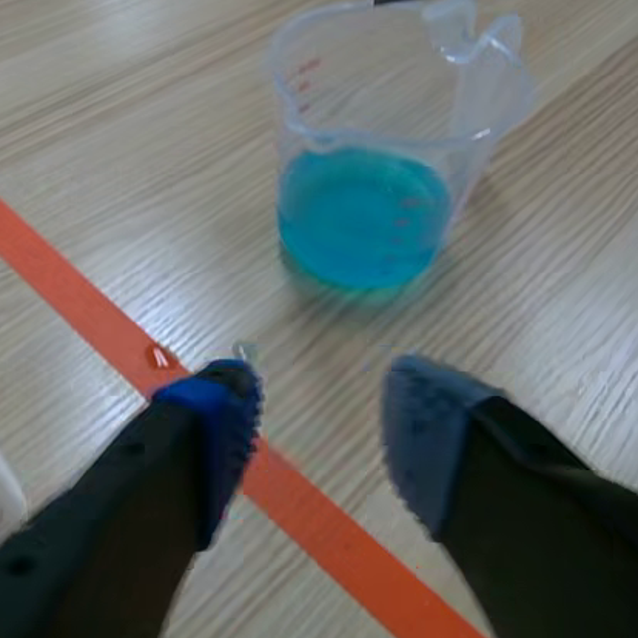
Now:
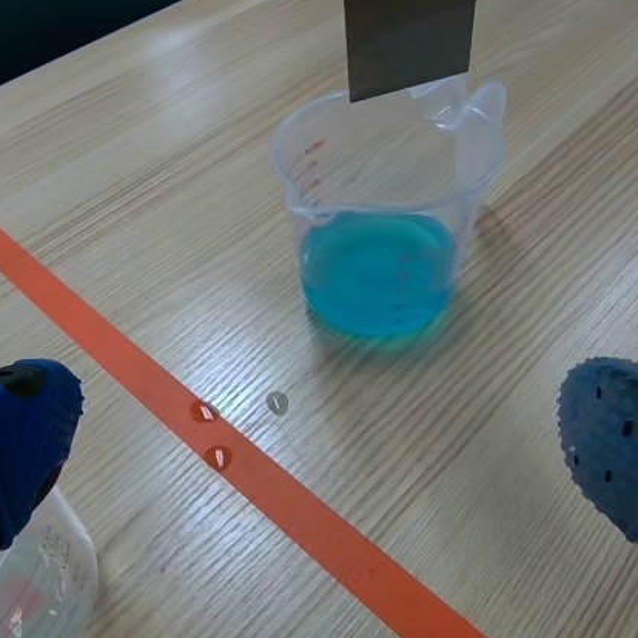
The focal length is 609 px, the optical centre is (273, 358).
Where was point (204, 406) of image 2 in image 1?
[159, 350]
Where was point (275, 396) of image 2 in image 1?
[241, 345]
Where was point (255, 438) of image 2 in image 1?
hidden
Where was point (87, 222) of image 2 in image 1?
[27, 129]
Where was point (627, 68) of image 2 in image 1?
[617, 34]
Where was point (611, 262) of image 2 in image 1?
[597, 232]
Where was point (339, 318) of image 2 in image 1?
[319, 264]
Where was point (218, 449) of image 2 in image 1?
hidden
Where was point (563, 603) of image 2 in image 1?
hidden
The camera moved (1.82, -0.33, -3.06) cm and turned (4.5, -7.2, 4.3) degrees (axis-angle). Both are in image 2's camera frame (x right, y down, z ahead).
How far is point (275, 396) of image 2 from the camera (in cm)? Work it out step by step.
Same point in image 1: (241, 345)
Lens distortion: small
With the camera's turn undone = (241, 345) rotated by (-4.5, 7.2, -4.3) degrees = (319, 392)
Shift in x = 319 - 275 = 44 px
Pixels from centre = 319 - 273 = 46 px
Depth = (focal length * move right - pixels from centre * move ahead) / shift = (609 * 1.82 - 46 * (-3.06)) / 44 = (1108.38 - (-140.76)) / 44 = 1249.14 / 44 = 28.4 cm
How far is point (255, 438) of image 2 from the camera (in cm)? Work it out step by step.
Same point in image 1: hidden, so can't triangulate
Depth by eye: about 26.5 cm
